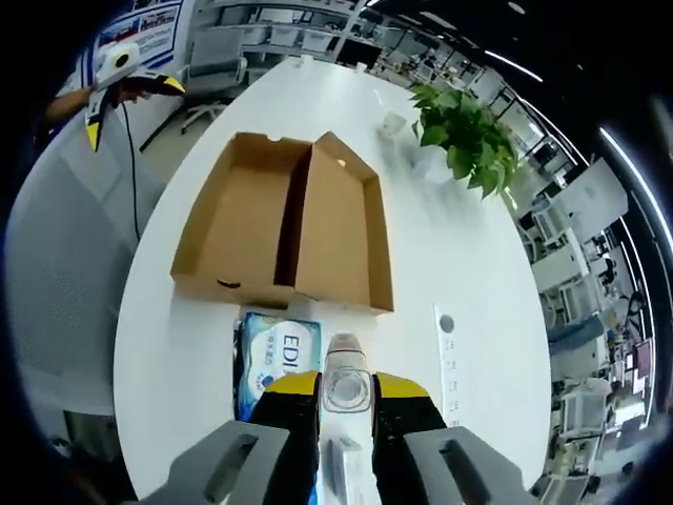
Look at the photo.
Operator: the camera and the spot at [242, 255] more than 40 centimeters apart? Write 1 for yes and 0 for no.
Robot: 0
Operator: From this vantage point, how far off is the spot at [476, 340]?
Robot: It's about 42.2 centimeters away.
Operator: What's the distance from my viewpoint to the spot at [287, 220]?
Robot: About 37.5 centimeters.
Operator: At what distance from the camera does the spot at [203, 423] appear?
Robot: It's roughly 19.8 centimeters from the lens.
Operator: Find how much deeper the spot at [515, 247] is than the spot at [412, 300] in this image.
Robot: Something like 29.5 centimeters.
Operator: How far from the camera would you say the spot at [163, 346] is?
Robot: Maybe 21.9 centimeters.
